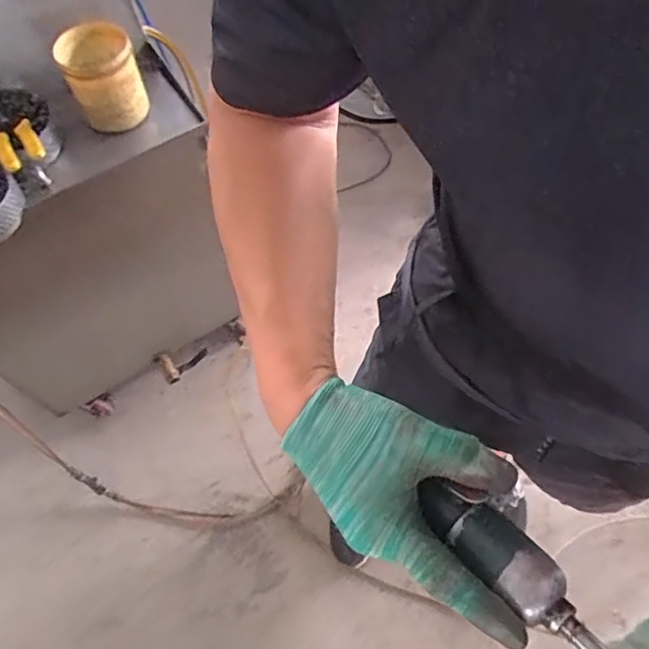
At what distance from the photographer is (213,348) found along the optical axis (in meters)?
1.394

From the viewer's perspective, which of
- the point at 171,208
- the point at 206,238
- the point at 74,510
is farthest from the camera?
the point at 74,510

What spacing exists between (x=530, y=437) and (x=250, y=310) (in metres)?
0.322

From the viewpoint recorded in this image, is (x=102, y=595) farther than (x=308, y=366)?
Yes

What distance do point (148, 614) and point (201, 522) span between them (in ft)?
0.679

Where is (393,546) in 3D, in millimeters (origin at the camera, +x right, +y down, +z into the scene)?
(38, 123, 310)

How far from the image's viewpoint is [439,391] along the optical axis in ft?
1.831

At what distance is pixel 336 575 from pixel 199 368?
569 millimetres

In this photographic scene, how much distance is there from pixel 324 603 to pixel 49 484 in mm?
685

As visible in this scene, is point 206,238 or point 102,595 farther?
point 102,595

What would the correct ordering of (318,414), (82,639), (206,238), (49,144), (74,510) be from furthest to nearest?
(74,510) → (82,639) → (206,238) → (49,144) → (318,414)

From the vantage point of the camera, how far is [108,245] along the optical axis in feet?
3.688

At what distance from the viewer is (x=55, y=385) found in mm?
1186

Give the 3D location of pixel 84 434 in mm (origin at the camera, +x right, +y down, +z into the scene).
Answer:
(-556, 254, 1302)

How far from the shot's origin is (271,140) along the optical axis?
1.275 ft

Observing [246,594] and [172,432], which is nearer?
[246,594]

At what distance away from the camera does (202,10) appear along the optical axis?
2203 mm

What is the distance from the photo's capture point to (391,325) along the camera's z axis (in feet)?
1.859

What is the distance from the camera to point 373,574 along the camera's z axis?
4.067 feet

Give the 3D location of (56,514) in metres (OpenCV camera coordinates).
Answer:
(-0.615, 0.436, 1.290)

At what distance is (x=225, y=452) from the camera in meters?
1.345

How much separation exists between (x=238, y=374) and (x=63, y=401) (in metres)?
0.392

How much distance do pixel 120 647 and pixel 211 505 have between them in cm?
32.4
